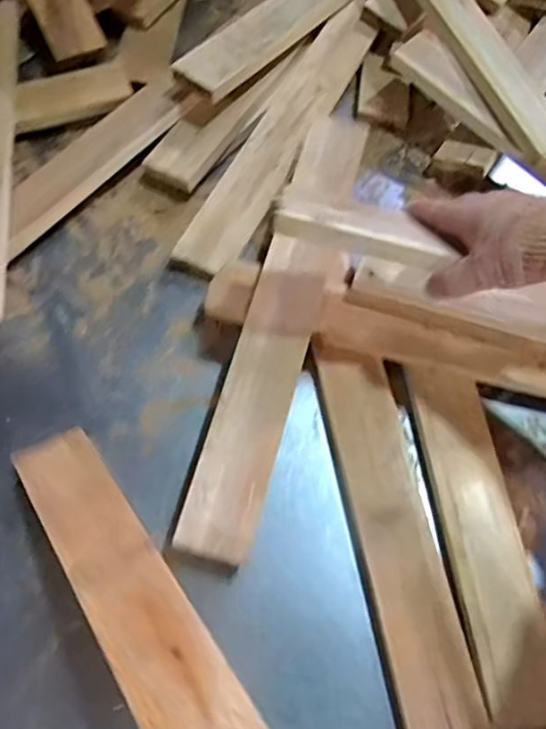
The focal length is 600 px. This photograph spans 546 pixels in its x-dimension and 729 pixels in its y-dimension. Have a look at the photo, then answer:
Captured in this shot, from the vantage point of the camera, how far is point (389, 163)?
816 mm

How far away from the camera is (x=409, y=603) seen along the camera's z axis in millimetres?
538

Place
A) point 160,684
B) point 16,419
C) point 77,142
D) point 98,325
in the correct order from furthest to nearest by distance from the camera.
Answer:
point 77,142, point 98,325, point 16,419, point 160,684

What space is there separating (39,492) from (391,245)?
38.1cm

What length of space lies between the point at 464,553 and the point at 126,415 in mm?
361

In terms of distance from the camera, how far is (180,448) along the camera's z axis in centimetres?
62.7

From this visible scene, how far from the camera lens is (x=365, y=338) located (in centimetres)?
64.8

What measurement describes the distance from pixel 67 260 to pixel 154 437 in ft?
0.834

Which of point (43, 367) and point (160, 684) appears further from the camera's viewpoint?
point (43, 367)

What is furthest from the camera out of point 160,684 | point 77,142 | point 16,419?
point 77,142

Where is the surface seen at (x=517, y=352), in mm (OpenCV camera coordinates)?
(270, -13, 651)

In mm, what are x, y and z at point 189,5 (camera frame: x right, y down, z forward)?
(-134, -578, 971)

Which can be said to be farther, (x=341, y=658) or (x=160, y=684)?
(x=341, y=658)

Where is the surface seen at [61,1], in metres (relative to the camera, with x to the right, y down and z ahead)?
(-0.287, -0.493, 0.826)

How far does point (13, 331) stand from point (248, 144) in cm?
37.5

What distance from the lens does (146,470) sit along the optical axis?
0.613m

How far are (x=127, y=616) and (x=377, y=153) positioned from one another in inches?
25.57

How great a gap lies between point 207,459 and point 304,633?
0.590 ft

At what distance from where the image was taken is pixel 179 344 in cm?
66.8

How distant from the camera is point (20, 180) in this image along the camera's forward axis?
0.770 m

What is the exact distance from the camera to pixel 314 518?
585 millimetres

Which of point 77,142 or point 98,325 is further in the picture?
point 77,142

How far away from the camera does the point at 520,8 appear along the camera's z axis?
94.8 cm
